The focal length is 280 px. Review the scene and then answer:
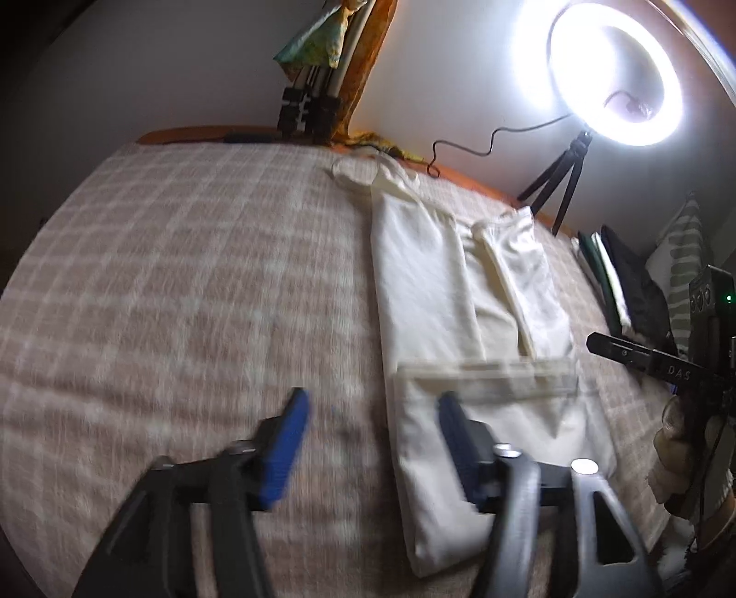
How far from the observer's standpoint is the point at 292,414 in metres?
0.094

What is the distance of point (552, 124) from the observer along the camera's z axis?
0.992 ft

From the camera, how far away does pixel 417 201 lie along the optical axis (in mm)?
239

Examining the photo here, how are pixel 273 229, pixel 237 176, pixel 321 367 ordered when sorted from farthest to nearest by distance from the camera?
pixel 237 176, pixel 273 229, pixel 321 367

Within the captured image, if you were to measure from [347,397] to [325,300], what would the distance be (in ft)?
0.209

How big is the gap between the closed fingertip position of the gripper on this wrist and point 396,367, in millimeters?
26

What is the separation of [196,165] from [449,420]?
0.318 m

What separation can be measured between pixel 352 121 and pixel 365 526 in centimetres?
43.4

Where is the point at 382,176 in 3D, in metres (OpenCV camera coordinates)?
(0.013, -0.129, 0.241)

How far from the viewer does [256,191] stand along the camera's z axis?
223mm

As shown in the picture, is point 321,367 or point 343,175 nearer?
point 321,367

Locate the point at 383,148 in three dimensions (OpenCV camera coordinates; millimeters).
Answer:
(21, -229, 340)

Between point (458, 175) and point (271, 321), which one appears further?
point (458, 175)

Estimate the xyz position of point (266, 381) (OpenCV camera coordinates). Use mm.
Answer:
(-53, 34, 136)

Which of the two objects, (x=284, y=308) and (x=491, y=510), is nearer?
(x=491, y=510)

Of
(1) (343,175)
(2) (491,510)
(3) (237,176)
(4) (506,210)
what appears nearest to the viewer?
(2) (491,510)

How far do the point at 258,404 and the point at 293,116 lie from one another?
0.342 meters

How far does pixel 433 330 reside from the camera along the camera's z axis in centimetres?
17.5

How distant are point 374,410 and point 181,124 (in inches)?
17.60

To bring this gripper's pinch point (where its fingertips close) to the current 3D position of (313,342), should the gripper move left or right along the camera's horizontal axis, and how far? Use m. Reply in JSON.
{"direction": "left", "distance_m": 0.031}

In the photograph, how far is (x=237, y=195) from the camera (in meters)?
0.212

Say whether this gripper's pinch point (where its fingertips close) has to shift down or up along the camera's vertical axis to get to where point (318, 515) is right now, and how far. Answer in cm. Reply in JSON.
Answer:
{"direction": "down", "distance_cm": 5.8}

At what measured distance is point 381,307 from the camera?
17.9 centimetres

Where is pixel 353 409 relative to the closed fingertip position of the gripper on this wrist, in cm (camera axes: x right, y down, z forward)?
(-0.7, 1.5, 1.1)

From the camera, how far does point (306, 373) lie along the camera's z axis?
0.146 m

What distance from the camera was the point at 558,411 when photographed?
162mm

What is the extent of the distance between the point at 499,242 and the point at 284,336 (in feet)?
0.740
